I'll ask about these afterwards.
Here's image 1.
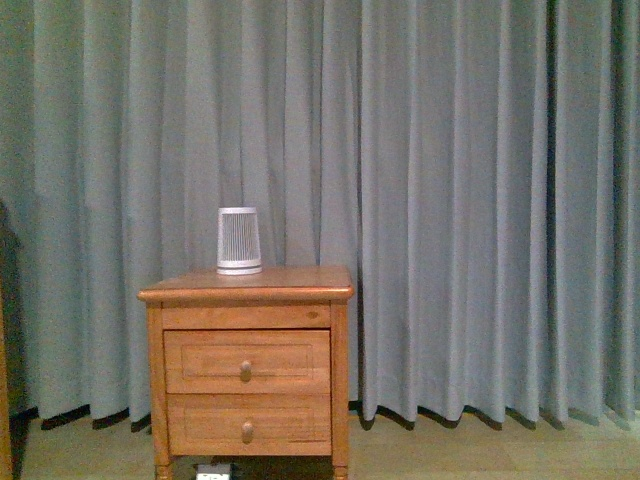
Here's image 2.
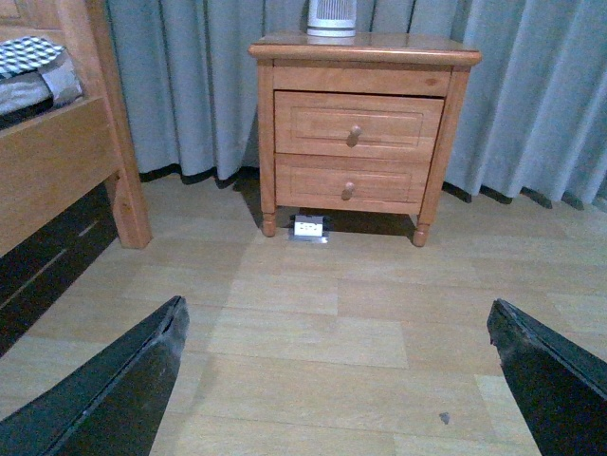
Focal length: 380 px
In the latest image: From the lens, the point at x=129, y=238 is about 97.9 centimetres away.
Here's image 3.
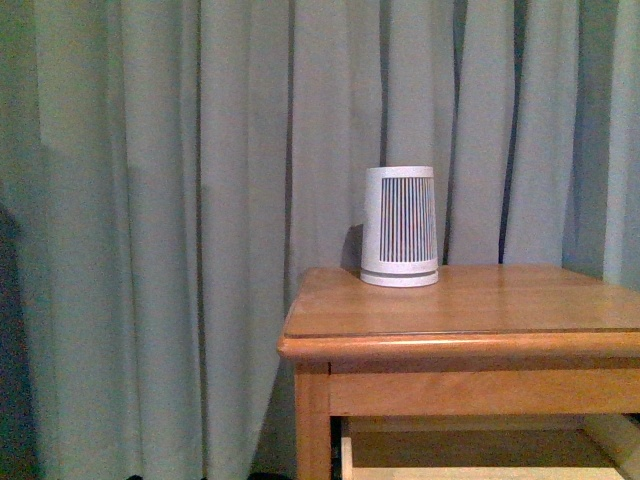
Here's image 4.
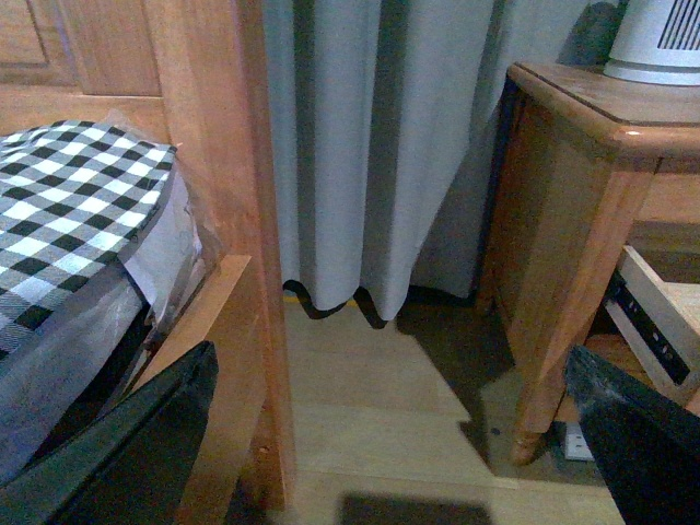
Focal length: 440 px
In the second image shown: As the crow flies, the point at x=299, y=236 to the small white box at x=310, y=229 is 4.3 centimetres.
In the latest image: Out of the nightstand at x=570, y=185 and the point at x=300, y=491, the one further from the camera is the point at x=300, y=491.
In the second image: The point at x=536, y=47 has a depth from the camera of 99.5 centimetres.
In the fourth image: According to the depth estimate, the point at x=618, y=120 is 39.1 centimetres from the camera.
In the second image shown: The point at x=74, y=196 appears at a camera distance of 71.3 centimetres.
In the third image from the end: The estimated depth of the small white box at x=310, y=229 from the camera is 106.5 centimetres.
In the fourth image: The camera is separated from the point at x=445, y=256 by 92.7 centimetres.
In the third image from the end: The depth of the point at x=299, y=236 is 108.7 centimetres.
